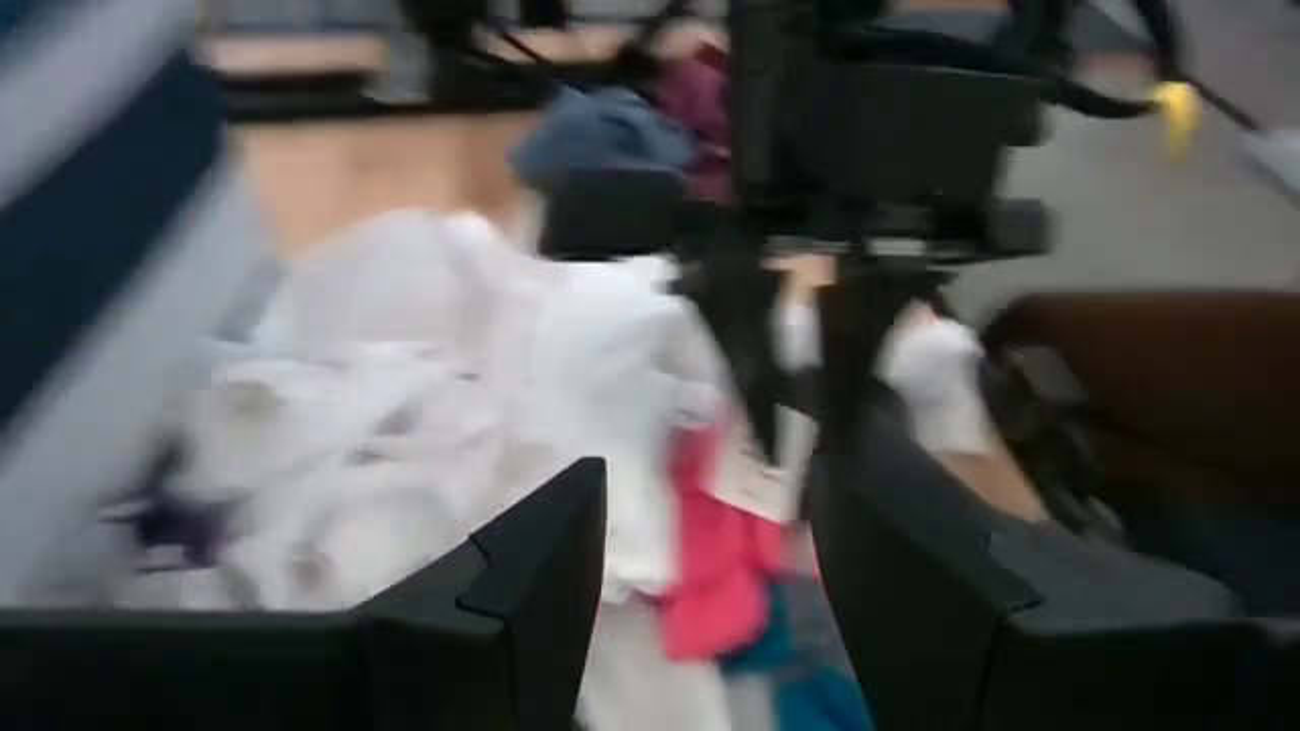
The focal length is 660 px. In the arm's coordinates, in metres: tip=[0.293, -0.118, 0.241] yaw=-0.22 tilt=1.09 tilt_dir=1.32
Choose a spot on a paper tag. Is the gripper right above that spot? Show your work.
Paper tag: at (756, 486)
Where the gripper would land: (662, 725)
Error right in the image ≈ 0.041 m
Error up in the image ≈ 0.094 m
Image right, in the arm's axes = (cos(yaw), sin(yaw)) = (cos(-0.22), sin(-0.22)) = (0.976, -0.218)
Image up, in the arm's axes = (-sin(yaw), cos(yaw)) = (0.218, 0.976)
Move = error right × image right + error up × image up = 0.041 × (0.976, -0.218) + 0.094 × (0.218, 0.976) = (0.061, 0.083) m
Goal = tip + move = (0.293, -0.118) + (0.061, 0.083) = (0.354, -0.035) m
Distance to move = √(0.061² + 0.083²) = 0.103 m
Lined up (within 0.02 m)? 0.103 ≥ 0.02, so no
